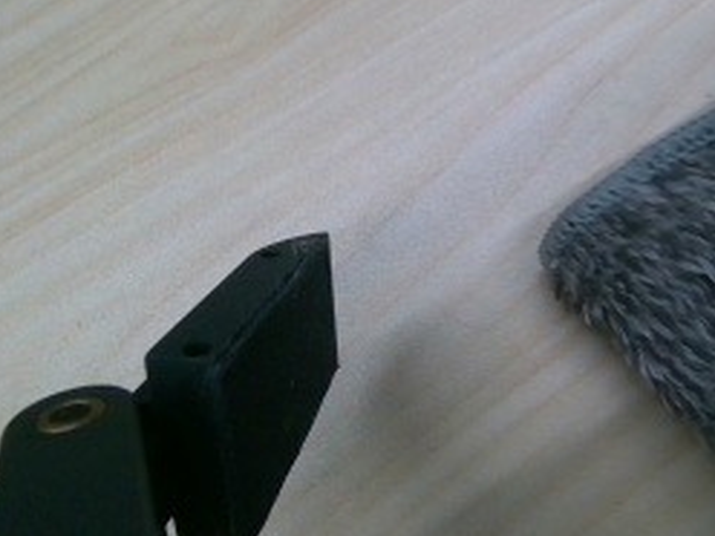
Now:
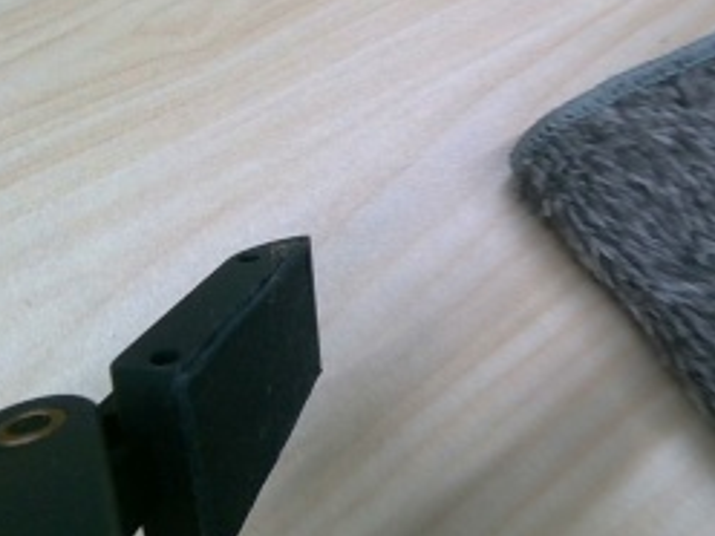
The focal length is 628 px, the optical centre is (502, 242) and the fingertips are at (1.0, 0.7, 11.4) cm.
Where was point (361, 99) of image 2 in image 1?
[394, 98]
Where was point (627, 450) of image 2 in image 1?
[646, 498]
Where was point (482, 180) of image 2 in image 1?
[521, 185]
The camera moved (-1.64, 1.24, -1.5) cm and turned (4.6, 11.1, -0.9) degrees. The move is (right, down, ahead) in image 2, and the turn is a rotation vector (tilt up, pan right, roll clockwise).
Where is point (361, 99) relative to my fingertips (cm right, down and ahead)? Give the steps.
In image 1: (394, 98)
Lens distortion: small
Without the rotation = (394, 98) rotated by (-4.6, -11.1, 0.9) degrees = (267, 141)
Shift in x = 267 − 361 = -94 px
Pixels from centre = 267 − 502 = -235 px
Depth = (focal length × move right − pixels from centre × move ahead) / shift = (628 × (-1.64) − (-235) × (-1.5)) / (-94) = (-1029.92 − 352.5) / (-94) = -1382.42 / (-94) = 14.7 cm
Right of the camera = (x − centre x) × depth / focal length = (361 − 502) × 14.7 / 628 = -3.3 cm
Down from the camera = (y − centre y) × depth / focal length = (99 − 242) × 14.7 / 628 = -3.3 cm
Offset = (right, down, depth) − fingertips = (-3.3, -3.3, 14.7) − (1.0, 0.7, 11.4) = (-4.3, -4.0, 3.3) cm
Would closing now pinch that exact spot? no
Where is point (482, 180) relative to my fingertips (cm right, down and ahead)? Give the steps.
In image 1: (521, 185)
Lens distortion: small
Without the rotation = (521, 185) rotated by (-4.6, -11.1, 0.9) degrees = (399, 235)
Shift in x = 399 − 482 = -83 px
Pixels from centre = 399 − 502 = -103 px
Depth = (focal length × move right − pixels from centre × move ahead) / shift = (628 × (-1.64) − (-103) × (-1.5)) / (-83) = (-1029.92 − 154.5) / (-83) = -1184.42 / (-83) = 14.3 cm
Right of the camera = (x − centre x) × depth / focal length = (482 − 502) × 14.3 / 628 = -0.5 cm
Down from the camera = (y − centre y) × depth / focal length = (180 − 242) × 14.3 / 628 = -1.4 cm
Offset = (right, down, depth) − fingertips = (-0.5, -1.4, 14.3) − (1.0, 0.7, 11.4) = (-1.5, -2.1, 2.9) cm
Would closing now pinch that exact spot? no
